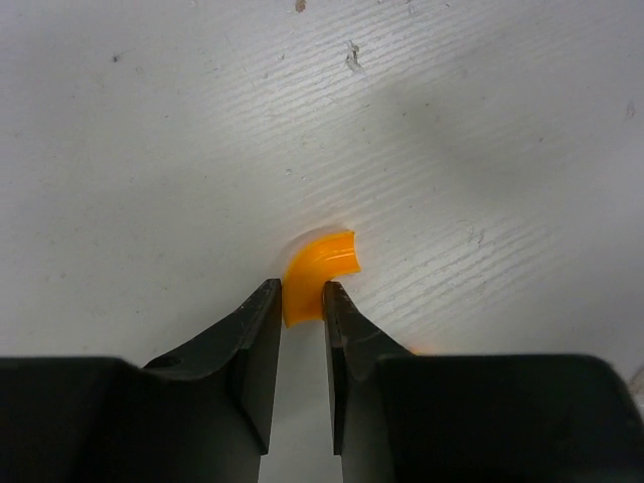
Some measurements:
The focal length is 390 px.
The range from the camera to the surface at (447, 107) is 6 inches.
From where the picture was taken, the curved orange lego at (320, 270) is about 6 inches away.
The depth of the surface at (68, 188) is 6 inches.
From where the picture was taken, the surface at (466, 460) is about 1 inch away.
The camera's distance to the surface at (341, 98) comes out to 6 inches.
